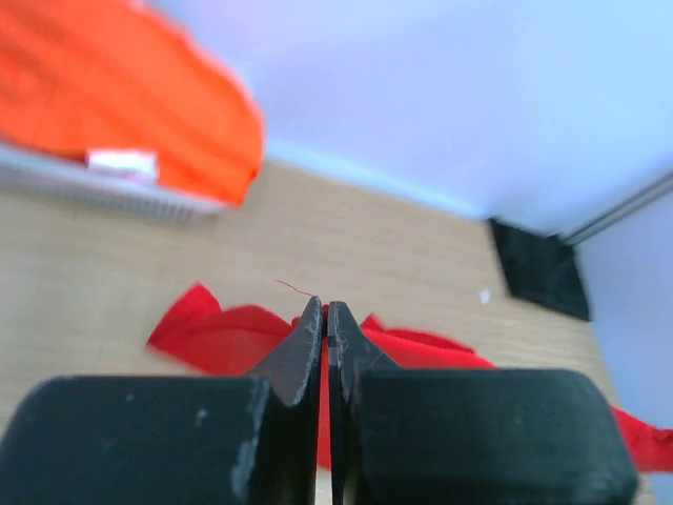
The depth gap between the point at (637, 32) and the farther point at (519, 165) is 22.4 centimetres.
The distance of the point at (120, 91) from the point at (410, 250) is about 52.6 centimetres.
Seen from the camera, the point at (651, 368) lies at a depth of 79.6 centimetres.
Comparing the point at (120, 91) and the point at (593, 119), the more distant object is the point at (593, 119).
The depth of the point at (410, 250) is 77.4 centimetres.
From the viewpoint of this photo, the point at (578, 158) is 79.6 centimetres away.
